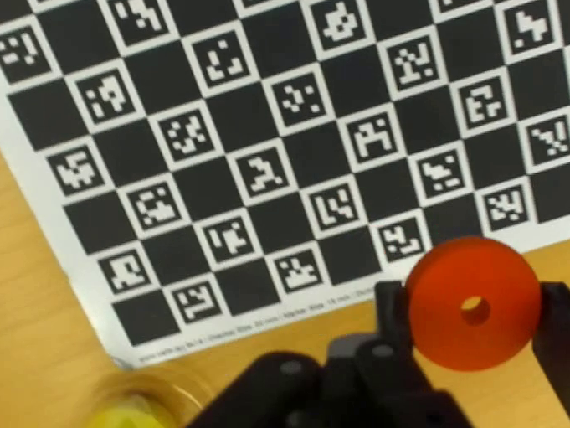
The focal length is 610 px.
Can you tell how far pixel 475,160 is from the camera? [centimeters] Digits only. 21.3
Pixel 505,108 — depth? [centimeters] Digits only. 20.7
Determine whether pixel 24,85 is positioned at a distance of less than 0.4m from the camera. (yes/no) Yes
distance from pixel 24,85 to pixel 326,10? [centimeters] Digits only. 10.1
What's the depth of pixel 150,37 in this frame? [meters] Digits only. 0.206
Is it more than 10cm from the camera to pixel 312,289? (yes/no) Yes
